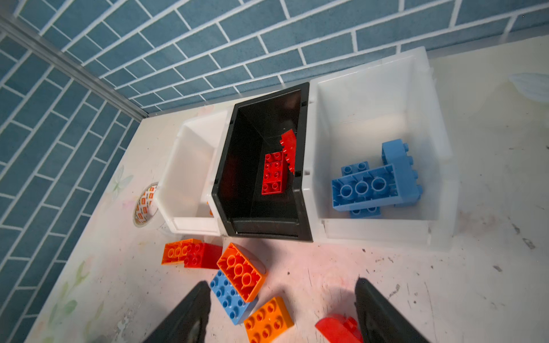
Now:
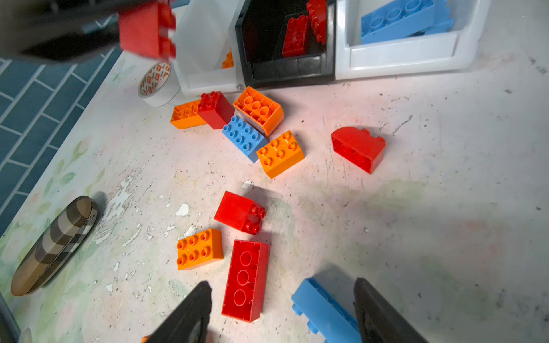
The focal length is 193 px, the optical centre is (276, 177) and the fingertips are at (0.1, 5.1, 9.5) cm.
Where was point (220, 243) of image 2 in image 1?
out of view
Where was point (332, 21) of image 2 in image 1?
[300, 199]
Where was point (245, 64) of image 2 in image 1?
[225, 221]
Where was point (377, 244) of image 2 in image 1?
out of view
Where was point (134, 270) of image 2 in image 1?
out of view
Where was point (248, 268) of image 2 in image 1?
out of view
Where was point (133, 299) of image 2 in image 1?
out of view
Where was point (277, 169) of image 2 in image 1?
out of view
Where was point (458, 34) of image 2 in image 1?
[430, 224]
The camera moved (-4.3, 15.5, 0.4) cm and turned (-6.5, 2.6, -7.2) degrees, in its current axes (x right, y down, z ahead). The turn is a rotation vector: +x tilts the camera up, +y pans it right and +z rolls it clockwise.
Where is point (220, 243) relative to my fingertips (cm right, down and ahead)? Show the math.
Same point in image 1: out of view, so can't triangulate
Estimated depth ≈ 22.9 cm
Right of the camera ≈ -6.7 cm
Down from the camera ≈ 7.3 cm
Offset = (right, down, depth) - fingertips = (-6.7, 7.3, 22.9) - (0.1, 5.1, 9.5) = (-6.8, 2.2, 13.4) cm
Between the fingers? no
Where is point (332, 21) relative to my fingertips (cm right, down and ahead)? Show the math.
Same point in image 1: (300, 199)
Lens distortion: small
Without the rotation = (300, 199) rotated by (6.5, -2.6, 7.2) degrees = (289, 179)
Parallax in y = 179 - 21 = 158 px
Pixels from centre = 179 - 177 = 2 px
Depth = (focal length · move down - pixels from centre · move ahead) / parallax = (193 · 15.5 - 2 · 0.4) / 158 = (2991.5 - 0.8) / 158 = 2990.7 / 158 = 18.9 cm
Right of the camera ≈ 5.4 cm
Down from the camera ≈ -14.3 cm
Offset = (right, down, depth) - fingertips = (5.4, -14.3, 18.9) - (0.1, 5.1, 9.5) = (5.3, -19.4, 9.4) cm
Between the fingers? no
